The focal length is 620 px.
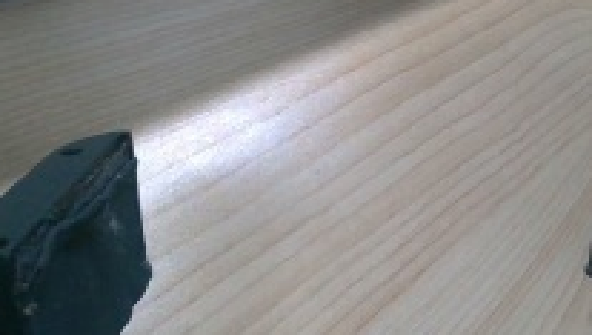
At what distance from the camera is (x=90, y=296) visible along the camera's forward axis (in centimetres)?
8.8

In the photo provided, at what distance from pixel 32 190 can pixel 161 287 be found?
93mm

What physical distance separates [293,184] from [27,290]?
0.451ft

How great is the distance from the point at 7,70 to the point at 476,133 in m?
0.173

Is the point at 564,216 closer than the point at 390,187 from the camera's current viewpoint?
No

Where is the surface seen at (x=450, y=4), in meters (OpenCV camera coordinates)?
(0.072, -0.076, 0.288)

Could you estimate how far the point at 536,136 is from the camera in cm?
26.8

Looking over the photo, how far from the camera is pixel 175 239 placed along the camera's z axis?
0.596ft

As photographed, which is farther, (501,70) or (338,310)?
(501,70)

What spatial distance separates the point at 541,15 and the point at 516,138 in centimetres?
9.1

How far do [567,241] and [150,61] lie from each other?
0.175 metres

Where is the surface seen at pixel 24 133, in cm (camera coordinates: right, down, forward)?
(-7.6, -1.0, 17.9)

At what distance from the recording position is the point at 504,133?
0.261m

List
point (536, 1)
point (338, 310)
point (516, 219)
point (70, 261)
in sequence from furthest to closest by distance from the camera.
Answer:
point (536, 1)
point (516, 219)
point (338, 310)
point (70, 261)

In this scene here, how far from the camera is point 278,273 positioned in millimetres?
189

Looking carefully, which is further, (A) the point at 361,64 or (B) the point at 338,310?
(A) the point at 361,64

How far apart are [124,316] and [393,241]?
0.127 m

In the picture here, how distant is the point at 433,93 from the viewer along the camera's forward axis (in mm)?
254

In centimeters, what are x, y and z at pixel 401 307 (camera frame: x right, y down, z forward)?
(3.5, 4.6, 20.0)

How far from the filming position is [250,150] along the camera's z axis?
206 mm

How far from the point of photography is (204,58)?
0.216 metres

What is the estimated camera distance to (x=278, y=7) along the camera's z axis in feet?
0.791

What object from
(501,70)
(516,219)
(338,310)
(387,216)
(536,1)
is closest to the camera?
(338,310)
